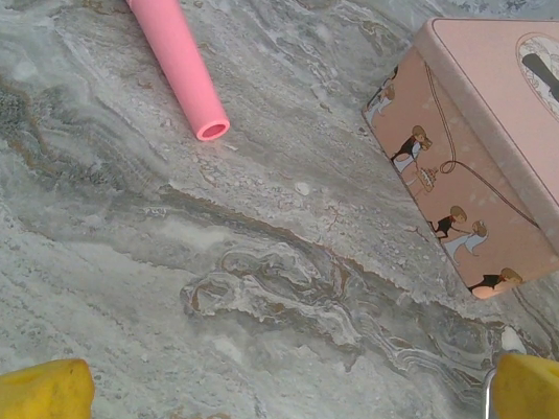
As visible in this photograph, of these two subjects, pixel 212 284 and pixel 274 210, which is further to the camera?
pixel 274 210

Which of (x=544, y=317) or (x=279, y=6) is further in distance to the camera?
(x=279, y=6)

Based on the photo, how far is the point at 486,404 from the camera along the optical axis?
24.4 centimetres

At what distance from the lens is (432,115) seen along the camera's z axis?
0.908 feet

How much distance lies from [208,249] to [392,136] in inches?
6.62

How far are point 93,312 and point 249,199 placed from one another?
0.354 ft

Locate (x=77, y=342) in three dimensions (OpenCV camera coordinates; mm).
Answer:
(-91, 60, 182)

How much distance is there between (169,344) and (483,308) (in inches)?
8.40

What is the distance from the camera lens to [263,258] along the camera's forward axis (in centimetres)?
23.7

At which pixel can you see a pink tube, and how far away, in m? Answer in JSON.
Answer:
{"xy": [181, 59], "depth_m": 0.255}

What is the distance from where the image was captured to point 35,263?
7.54 inches

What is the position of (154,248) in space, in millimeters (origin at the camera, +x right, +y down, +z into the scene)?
(-66, 20, 216)

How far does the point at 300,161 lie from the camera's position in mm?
284

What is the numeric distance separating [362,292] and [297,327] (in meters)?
0.051

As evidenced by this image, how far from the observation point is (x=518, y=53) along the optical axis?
29.4cm

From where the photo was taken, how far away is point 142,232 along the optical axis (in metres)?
0.218

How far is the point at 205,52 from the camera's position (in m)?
0.301

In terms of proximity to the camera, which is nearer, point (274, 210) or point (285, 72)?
point (274, 210)
